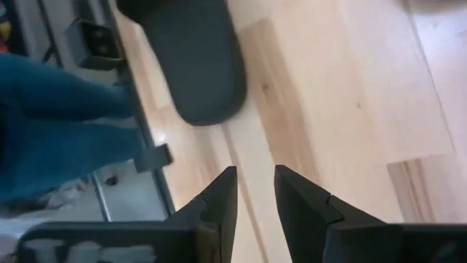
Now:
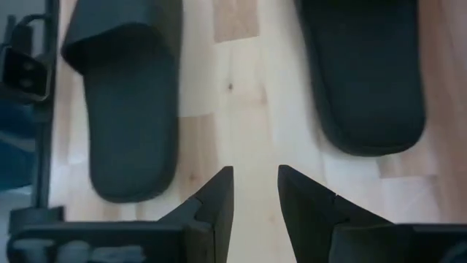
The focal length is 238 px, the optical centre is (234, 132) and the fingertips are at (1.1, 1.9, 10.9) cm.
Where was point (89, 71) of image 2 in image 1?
[144, 14]
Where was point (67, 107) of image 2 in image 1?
[139, 61]
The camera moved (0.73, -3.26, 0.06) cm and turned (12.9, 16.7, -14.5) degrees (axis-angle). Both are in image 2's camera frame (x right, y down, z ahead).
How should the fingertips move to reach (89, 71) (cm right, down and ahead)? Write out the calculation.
In image 1: (144, 14)
Lens distortion: small
Corrected for the turn = (144, 14) rotated by (-12.9, -16.7, 14.5) degrees = (97, 35)
Parallax in y = 35 - 71 = -36 px
Pixels from centre = 35 - 132 = -97 px
Depth = (focal length * move down - pixels from centre * move ahead) / parallax = (238 * (-3.26) - (-97) * 0.06) / (-36) = (-775.88 - (-5.82)) / (-36) = -770.06 / (-36) = 21.4 cm
Right of the camera: about -13.2 cm
Down from the camera: about -5.5 cm
Offset = (right, down, depth) - fingertips = (-13.2, -5.5, 21.4) - (1.1, 1.9, 10.9) = (-14.3, -7.4, 10.5) cm
Would the fingertips close on that exact spot? no
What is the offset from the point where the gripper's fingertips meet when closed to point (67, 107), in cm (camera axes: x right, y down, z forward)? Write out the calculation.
In image 1: (139, 61)
Lens distortion: small
Corrected for the turn = (139, 61) rotated by (-12.9, -16.7, 14.5) degrees = (72, 77)
Parallax in y = 77 - 107 = -30 px
Pixels from centre = 77 - 132 = -55 px
Depth = (focal length * move down - pixels from centre * move ahead) / parallax = (238 * (-3.26) - (-55) * 0.06) / (-30) = (-775.88 - (-3.3)) / (-30) = -772.58 / (-30) = 25.8 cm
Right of the camera: about -18.4 cm
Down from the camera: about -2.7 cm
Offset = (right, down, depth) - fingertips = (-18.4, -2.7, 25.8) - (1.1, 1.9, 10.9) = (-19.5, -4.6, 14.9) cm
Would the fingertips close on that exact spot? no
